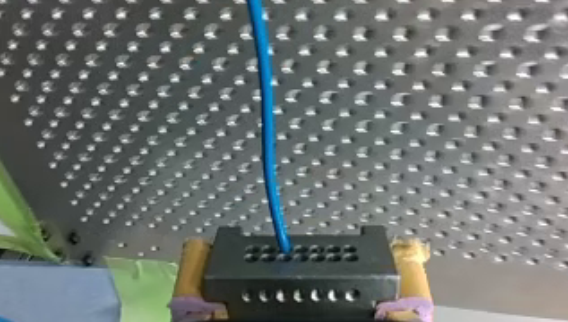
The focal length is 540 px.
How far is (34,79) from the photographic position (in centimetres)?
34.6

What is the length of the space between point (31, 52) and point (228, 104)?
0.404 feet

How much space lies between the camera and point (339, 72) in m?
0.291

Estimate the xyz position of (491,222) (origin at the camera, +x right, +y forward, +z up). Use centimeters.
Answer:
(13.4, 34.4, -4.0)

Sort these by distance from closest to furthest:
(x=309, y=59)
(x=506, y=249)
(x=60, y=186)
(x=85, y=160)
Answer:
1. (x=309, y=59)
2. (x=506, y=249)
3. (x=85, y=160)
4. (x=60, y=186)

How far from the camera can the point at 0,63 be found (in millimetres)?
344

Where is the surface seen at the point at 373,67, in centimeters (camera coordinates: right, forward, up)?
(4.8, 28.8, 5.0)

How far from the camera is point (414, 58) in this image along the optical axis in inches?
10.84

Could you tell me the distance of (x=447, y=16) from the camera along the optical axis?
0.843ft

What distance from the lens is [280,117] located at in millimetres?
322

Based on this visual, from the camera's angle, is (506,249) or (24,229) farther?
(24,229)

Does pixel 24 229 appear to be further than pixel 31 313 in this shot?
No

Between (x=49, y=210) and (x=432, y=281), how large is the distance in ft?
1.020

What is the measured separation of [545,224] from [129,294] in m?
0.356

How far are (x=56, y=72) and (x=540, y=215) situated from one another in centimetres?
31.3

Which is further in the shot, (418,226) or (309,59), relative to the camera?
(418,226)

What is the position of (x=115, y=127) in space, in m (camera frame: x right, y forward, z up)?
(-0.111, 0.361, 0.022)

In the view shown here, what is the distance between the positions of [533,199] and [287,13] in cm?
18.4

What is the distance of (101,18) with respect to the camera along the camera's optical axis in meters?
0.303

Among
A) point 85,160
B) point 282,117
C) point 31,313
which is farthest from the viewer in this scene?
point 31,313

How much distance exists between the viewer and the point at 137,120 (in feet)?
1.152

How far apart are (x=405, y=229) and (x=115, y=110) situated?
0.208m

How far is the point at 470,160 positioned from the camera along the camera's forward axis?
1.033ft
